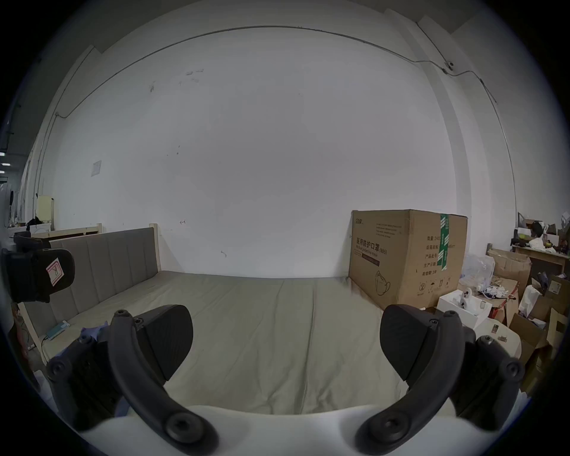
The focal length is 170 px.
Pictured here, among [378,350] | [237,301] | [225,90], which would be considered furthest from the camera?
[225,90]

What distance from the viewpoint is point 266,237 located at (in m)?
1.16

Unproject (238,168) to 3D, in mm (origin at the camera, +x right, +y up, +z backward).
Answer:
(-324, 421, -1114)

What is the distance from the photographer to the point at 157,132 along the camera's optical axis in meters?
1.04

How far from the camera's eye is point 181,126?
1.06 metres

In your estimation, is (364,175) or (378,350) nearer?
(378,350)

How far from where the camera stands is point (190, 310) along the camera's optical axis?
649 mm

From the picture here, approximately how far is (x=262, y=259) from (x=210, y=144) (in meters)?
0.94

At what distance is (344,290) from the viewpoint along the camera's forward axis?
0.94 metres

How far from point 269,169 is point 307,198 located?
13.25 inches

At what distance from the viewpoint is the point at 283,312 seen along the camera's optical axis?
714 millimetres

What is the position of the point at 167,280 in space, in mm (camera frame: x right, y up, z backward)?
(-799, -359, -936)

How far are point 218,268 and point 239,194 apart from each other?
0.56m

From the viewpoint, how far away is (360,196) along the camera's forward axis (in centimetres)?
116.0

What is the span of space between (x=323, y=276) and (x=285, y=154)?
92.4cm

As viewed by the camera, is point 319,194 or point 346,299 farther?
point 319,194

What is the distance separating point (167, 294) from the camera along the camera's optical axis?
0.75m
